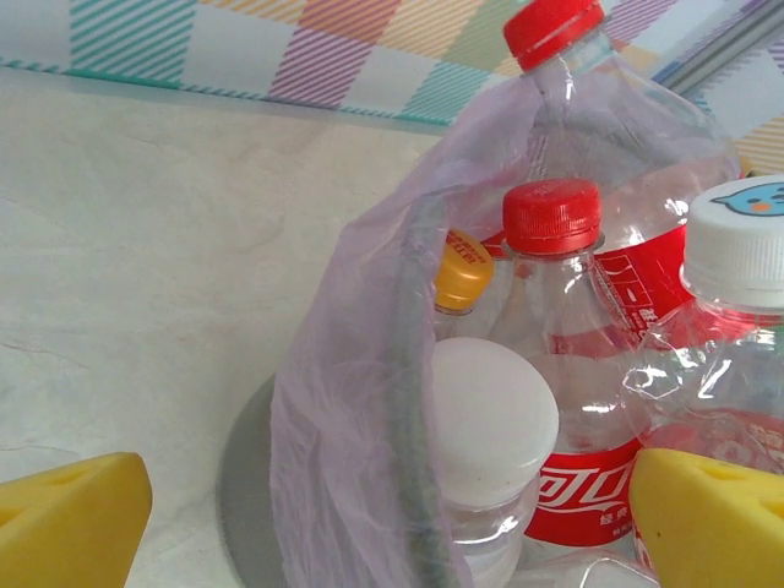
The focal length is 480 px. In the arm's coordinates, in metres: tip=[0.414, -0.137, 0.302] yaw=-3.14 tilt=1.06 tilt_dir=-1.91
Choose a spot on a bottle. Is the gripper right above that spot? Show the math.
Bottle: pixel (559, 221)
Where the gripper would land: (163, 537)
Error right in the picture ≈ 0.057 m
Error up in the picture ≈ 0.078 m
Picture right, in the arm's axes = (cos(yaw), sin(yaw)) = (cos(-3.14), sin(-3.14)) = (-1.000, -0.002)
Picture up, in the arm's axes = (-sin(yaw), cos(yaw)) = (0.002, -1.000)
Move = error right · picture right + error up · picture up = 0.057 · (-1.000, -0.002) + 0.078 · (0.002, -1.000) = (-0.057, -0.078) m
Goal = tip + move = (0.414, -0.137) + (-0.057, -0.078) = (0.357, -0.215) m
Length of the move = √((-0.057)² + (-0.078)²) = 0.097 m
Lined up (within 0.02 m)? 0.097 ≥ 0.02, so no
